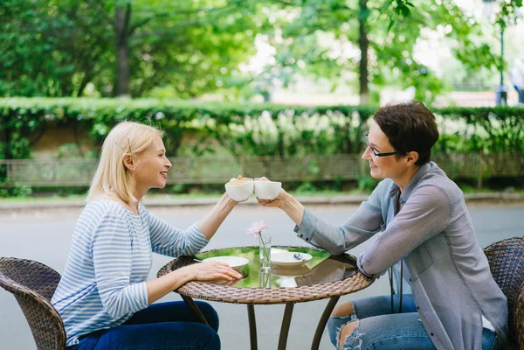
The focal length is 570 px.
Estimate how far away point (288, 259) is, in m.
2.869
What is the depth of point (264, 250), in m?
2.701
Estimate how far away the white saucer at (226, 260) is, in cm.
280.3
